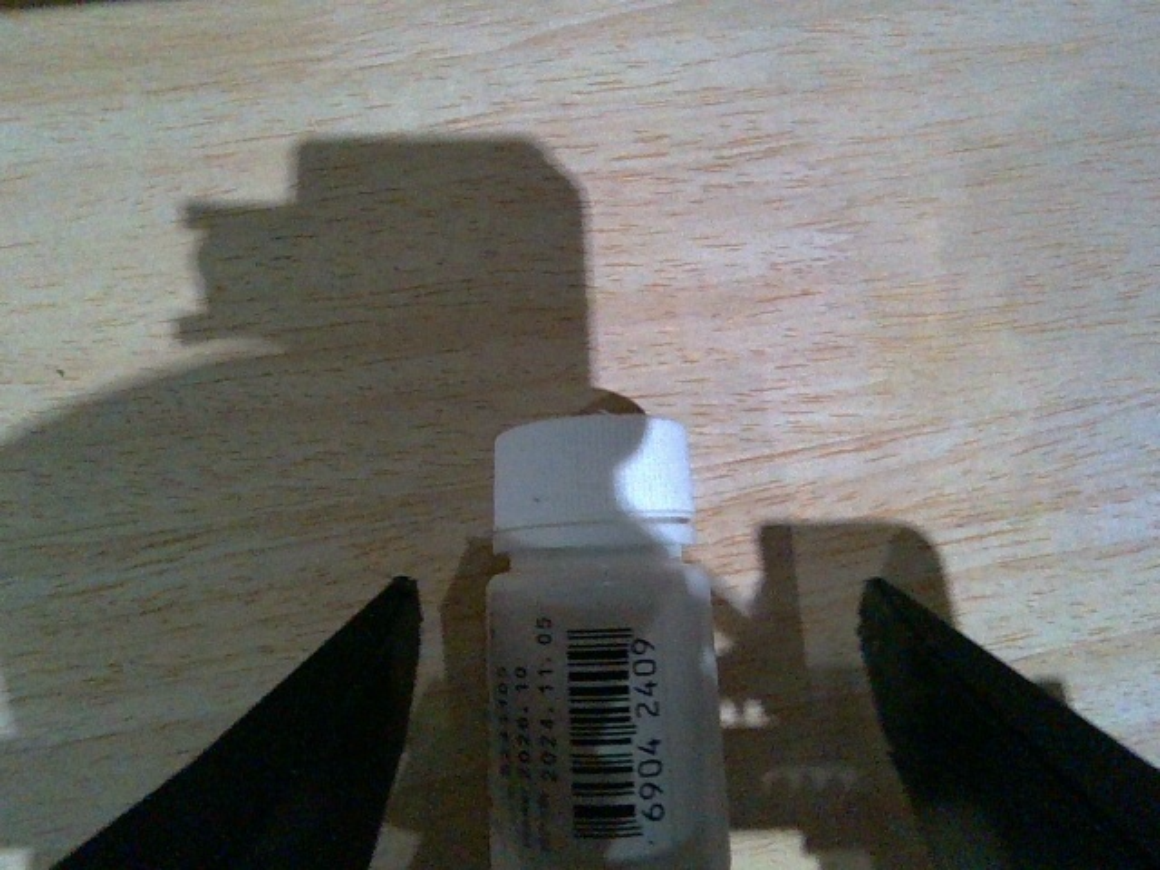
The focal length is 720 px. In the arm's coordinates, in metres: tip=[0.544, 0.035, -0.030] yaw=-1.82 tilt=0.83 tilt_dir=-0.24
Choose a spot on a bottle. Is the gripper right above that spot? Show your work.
Bottle: pixel (599, 709)
Going straight down, the gripper lands at: (637, 605)
Gap right in the picture ≈ -0.005 m
Gap up in the picture ≈ -0.013 m
Picture right, in the arm's axes = (cos(yaw), sin(yaw)) = (cos(-1.82), sin(-1.82)) = (-0.247, -0.969)
Picture up, in the arm's axes = (-sin(yaw), cos(yaw)) = (0.969, -0.247)
Move = gap right * picture right + gap up * picture up = -0.005 * (-0.247, -0.969) + (-0.013) * (0.969, -0.247) = (-0.011, 0.008) m
Goal = tip + move = (0.544, 0.035) + (-0.011, 0.008) = (0.533, 0.043) m
Length of the move = sqrt((-0.011)^2 + 0.008^2) = 0.014 m
Lined up (within 0.02 m)? 0.014 < 0.02, so yes
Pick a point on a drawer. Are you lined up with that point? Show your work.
Drawer: pixel (816, 238)
Going straight down, the gripper lands at: (637, 605)
Gap right in the picture ≈ 0.032 m
Gap up in the picture ≈ 0.064 m
Picture right, in the arm's axes = (cos(yaw), sin(yaw)) = (cos(-1.82), sin(-1.82)) = (-0.247, -0.969)
Picture up, in the arm's axes = (-sin(yaw), cos(yaw)) = (0.969, -0.247)
Move = gap right * picture right + gap up * picture up = 0.032 * (-0.247, -0.969) + 0.064 * (0.969, -0.247) = (0.054, -0.047) m
Goal = tip + move = (0.544, 0.035) + (0.054, -0.047) = (0.598, -0.012) m
Length of the move = sqrt(0.054^2 + (-0.047)^2) = 0.072 m
Lined up (within 0.02 m)? 0.072 >= 0.02, so no
